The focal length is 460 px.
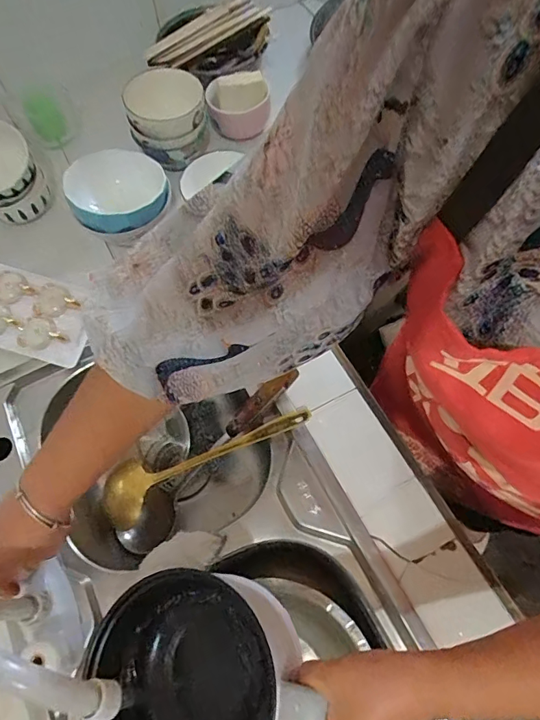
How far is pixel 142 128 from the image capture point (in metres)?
0.708

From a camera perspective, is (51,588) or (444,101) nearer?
(444,101)

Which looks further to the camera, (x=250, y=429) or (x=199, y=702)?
(x=250, y=429)

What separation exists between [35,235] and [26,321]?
9.28 inches

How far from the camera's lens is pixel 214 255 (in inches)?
12.59

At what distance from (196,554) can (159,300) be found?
331 millimetres

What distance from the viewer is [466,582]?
50.3cm

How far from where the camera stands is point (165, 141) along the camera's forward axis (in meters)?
0.704

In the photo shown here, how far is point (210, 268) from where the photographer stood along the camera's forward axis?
1.064 ft

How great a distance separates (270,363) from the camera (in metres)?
0.385

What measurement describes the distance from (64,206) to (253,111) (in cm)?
35.0

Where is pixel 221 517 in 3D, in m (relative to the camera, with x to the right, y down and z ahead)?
(-0.074, 0.240, 0.706)

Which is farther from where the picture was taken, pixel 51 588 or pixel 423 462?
pixel 423 462

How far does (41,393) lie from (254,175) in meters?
0.488

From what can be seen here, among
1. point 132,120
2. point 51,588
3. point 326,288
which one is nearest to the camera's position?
point 326,288

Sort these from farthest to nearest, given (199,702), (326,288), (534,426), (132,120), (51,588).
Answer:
(132,120) → (51,588) → (199,702) → (326,288) → (534,426)

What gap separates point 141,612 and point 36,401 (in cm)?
32.6

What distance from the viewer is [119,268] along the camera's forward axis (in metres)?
0.388

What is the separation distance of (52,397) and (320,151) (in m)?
0.546

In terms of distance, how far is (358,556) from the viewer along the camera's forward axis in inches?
20.95

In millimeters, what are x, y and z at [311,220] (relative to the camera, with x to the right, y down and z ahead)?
(23, -78, 259)

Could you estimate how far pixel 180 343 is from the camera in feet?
1.108

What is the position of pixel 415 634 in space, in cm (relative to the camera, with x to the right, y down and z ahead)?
(15.1, 28.7, 48.3)
